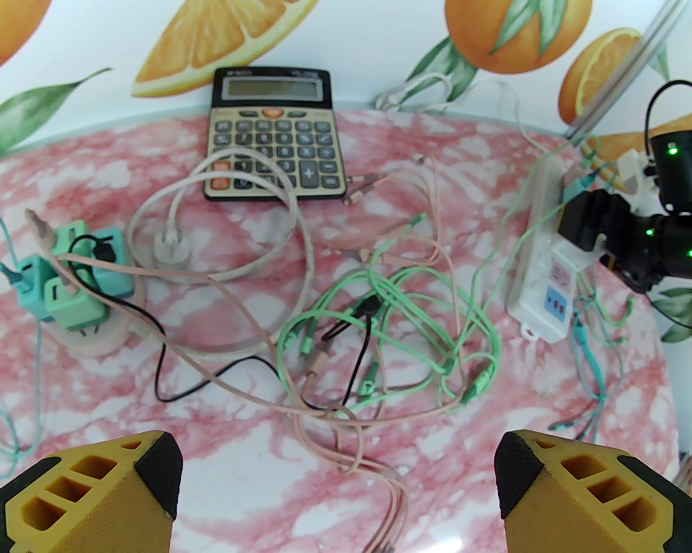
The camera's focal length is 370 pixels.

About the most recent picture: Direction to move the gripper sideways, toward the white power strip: right.
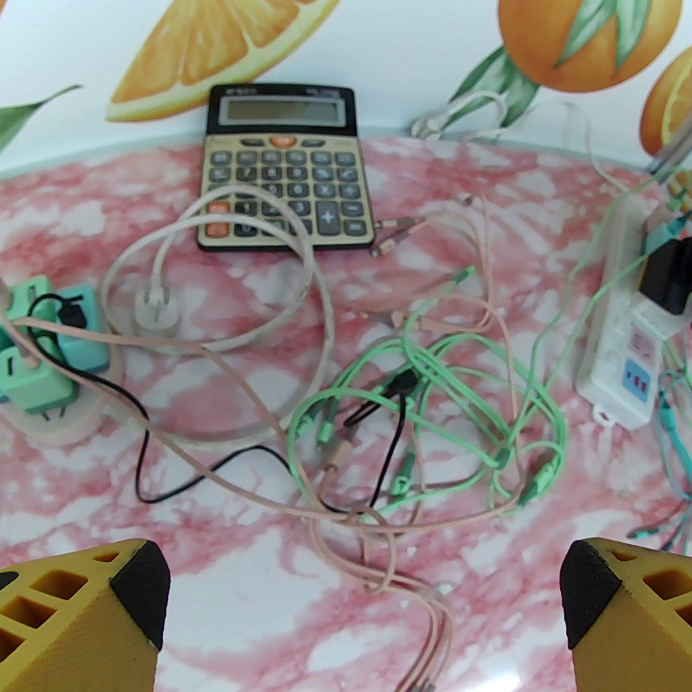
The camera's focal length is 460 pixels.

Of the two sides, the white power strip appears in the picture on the right.
